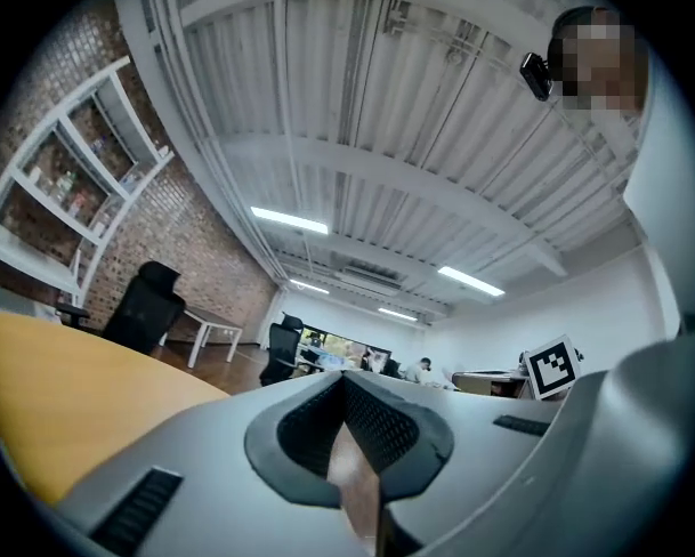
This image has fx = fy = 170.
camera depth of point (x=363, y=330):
5.4 m
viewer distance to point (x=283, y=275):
5.1 m
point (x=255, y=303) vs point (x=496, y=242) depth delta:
2.7 m
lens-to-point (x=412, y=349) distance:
5.2 m
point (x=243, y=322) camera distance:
4.3 m
